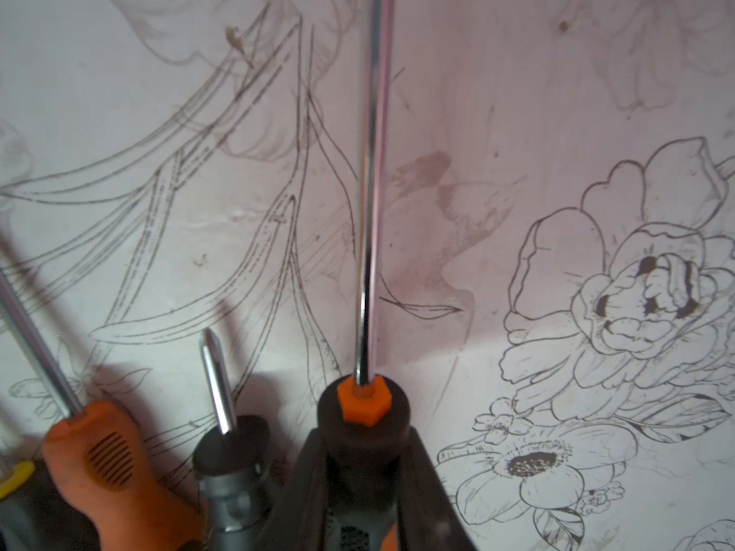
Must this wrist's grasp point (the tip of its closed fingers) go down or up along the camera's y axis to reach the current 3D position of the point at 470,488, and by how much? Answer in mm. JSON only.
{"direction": "down", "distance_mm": 43}

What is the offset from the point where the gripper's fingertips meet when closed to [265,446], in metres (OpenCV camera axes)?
(-0.033, 0.005, 0.009)

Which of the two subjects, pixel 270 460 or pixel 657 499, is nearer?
pixel 270 460

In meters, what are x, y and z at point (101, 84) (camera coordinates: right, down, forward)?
(-0.067, -0.045, 0.075)

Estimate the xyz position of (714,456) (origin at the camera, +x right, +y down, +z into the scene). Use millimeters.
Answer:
(169, 82, 156)

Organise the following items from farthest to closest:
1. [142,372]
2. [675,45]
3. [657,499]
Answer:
1. [657,499]
2. [142,372]
3. [675,45]

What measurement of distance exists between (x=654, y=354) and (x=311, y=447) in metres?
0.138

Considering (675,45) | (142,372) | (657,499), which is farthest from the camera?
(657,499)

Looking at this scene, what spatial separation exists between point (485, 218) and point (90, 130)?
0.113 meters

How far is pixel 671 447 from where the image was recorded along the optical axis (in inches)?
5.90

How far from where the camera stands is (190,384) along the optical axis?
11.0 cm

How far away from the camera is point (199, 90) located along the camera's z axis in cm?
7.8

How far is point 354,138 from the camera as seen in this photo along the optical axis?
0.086 meters

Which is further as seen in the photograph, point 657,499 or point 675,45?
point 657,499

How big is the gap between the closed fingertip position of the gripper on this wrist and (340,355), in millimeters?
29

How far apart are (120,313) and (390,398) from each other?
0.291ft

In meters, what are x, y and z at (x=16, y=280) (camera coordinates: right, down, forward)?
(-0.105, 0.001, 0.091)

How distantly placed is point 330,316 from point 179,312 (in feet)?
0.160

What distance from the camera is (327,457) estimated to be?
0.264 ft

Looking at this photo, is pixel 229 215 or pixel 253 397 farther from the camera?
pixel 253 397

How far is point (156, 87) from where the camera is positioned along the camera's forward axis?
7.7cm

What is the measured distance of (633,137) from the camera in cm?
9.4

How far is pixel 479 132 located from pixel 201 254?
8.9cm

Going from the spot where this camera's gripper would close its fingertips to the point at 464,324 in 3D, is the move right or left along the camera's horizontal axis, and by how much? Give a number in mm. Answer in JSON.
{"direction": "right", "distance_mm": 36}

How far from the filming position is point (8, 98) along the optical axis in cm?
7.4

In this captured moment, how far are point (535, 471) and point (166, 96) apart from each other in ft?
0.638

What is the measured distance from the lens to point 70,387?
98mm
